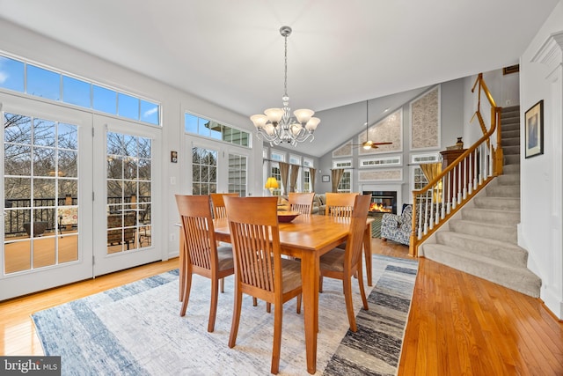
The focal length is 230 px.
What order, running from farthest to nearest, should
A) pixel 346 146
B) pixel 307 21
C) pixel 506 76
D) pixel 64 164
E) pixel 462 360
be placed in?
pixel 346 146, pixel 506 76, pixel 64 164, pixel 307 21, pixel 462 360

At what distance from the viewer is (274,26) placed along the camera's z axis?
2.21 metres

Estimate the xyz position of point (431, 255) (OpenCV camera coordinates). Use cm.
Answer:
(220, 99, 342)

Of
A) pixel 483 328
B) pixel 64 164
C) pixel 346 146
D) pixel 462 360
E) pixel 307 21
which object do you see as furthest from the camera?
pixel 346 146

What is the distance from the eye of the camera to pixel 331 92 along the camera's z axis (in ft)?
12.0

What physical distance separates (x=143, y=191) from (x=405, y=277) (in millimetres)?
3560

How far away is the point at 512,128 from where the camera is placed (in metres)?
4.31

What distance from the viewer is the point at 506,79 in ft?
16.2

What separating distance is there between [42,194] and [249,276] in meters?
2.46

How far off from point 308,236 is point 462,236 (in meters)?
2.87

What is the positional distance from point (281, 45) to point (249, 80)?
93 cm

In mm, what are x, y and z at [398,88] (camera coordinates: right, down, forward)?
(1747, -1490, 3504)

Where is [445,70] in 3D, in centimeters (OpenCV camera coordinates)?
(210, -150, 300)

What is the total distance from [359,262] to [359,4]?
2171 mm

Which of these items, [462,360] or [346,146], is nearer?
[462,360]

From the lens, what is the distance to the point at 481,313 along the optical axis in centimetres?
198

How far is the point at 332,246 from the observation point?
165 centimetres

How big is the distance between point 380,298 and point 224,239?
1.60 metres

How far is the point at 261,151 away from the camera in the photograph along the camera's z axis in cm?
531

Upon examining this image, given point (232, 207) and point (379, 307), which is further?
point (379, 307)

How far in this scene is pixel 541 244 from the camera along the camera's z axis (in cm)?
228

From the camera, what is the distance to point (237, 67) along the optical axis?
116 inches

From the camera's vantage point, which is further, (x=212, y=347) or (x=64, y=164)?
(x=64, y=164)
